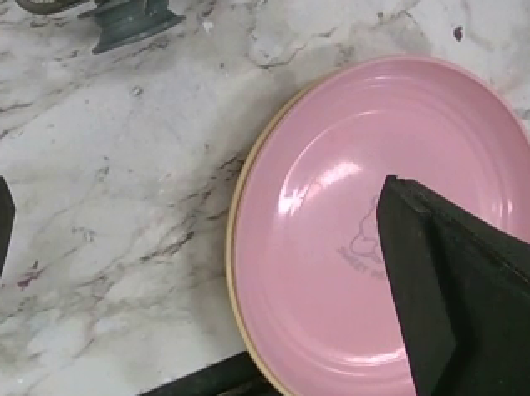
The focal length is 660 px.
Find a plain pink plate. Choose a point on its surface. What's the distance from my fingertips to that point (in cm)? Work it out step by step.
Where the fingertips would meet: pixel (193, 195), depth ≈ 14.9 cm
Plain pink plate: pixel (402, 116), depth ≈ 37.3 cm
Ahead = object depth − fingertip depth = 37.3 − 14.9 = 22.4 cm
Right of the fingertips ≈ 10.8 cm
Down from the fingertips ≈ -1.6 cm
Total distance = √(ahead² + right² + down²) = √(22.4² + 10.8² + (-1.6)²) = 24.9 cm
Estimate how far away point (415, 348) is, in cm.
13.0
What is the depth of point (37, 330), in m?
0.311
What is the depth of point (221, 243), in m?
0.349
